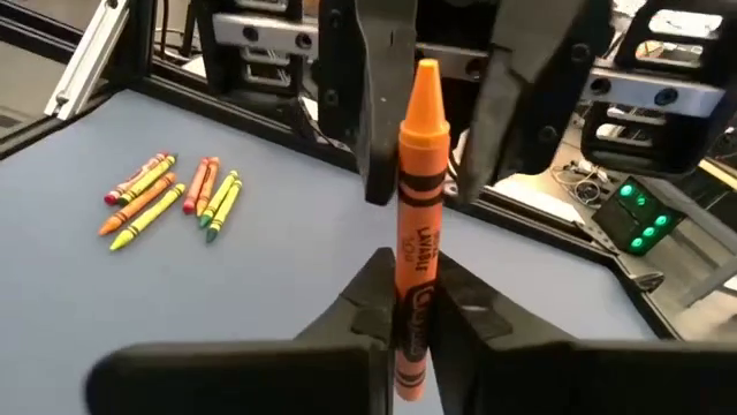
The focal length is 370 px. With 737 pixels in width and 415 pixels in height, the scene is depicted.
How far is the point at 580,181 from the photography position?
361.8 cm

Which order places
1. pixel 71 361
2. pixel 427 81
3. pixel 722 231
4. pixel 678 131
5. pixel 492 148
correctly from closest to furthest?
pixel 427 81 < pixel 492 148 < pixel 678 131 < pixel 71 361 < pixel 722 231

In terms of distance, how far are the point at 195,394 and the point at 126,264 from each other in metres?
0.277

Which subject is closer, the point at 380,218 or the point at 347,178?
the point at 380,218

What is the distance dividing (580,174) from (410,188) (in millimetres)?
4307

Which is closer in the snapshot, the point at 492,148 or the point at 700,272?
the point at 492,148

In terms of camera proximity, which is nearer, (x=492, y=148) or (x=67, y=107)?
(x=492, y=148)

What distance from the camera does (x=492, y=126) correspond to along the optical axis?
11.5 centimetres

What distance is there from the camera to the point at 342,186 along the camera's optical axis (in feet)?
1.508

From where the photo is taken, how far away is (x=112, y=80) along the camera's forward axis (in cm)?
42.9

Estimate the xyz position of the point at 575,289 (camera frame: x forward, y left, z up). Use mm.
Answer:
(483, -271, -111)

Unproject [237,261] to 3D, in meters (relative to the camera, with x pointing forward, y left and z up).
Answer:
(0.306, 0.106, -0.046)

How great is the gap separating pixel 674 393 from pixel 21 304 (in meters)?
0.297

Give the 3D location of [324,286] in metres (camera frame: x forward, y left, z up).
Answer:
(0.321, 0.037, -0.070)

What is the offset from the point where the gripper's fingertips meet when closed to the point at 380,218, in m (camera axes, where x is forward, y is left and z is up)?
(0.329, -0.005, 0.002)

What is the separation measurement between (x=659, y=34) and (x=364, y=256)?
29.1 cm

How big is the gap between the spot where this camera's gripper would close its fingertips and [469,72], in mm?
70

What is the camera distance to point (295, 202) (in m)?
0.398

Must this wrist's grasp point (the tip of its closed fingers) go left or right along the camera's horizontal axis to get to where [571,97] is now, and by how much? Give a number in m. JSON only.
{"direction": "right", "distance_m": 0.052}

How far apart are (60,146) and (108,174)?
5.2 cm

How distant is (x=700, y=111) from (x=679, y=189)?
387.3 centimetres

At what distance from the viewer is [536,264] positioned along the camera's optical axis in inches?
19.46

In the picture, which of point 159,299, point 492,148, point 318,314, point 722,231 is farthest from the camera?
point 722,231

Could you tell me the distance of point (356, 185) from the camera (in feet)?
1.562

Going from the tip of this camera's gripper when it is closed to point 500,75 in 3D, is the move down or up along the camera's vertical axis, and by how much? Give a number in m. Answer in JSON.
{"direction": "up", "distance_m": 0.057}

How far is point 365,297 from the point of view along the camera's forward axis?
0.073 meters

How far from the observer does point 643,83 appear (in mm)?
119
